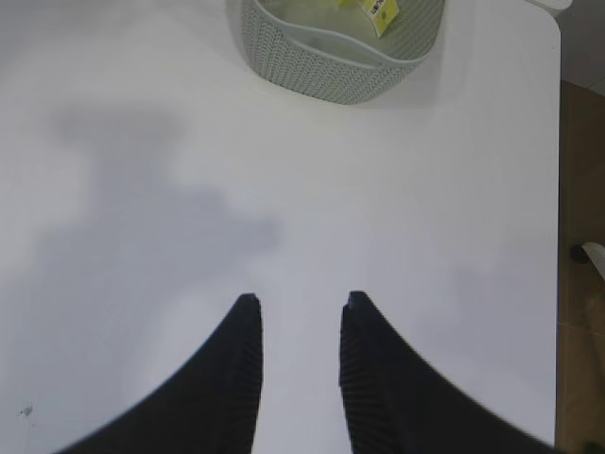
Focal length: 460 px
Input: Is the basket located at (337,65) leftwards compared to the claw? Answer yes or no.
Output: No
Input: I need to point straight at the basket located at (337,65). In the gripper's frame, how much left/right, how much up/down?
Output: You'd move 3.2 cm right and 2.8 cm up.
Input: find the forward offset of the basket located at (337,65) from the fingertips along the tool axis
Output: Looks like 25.4 cm.
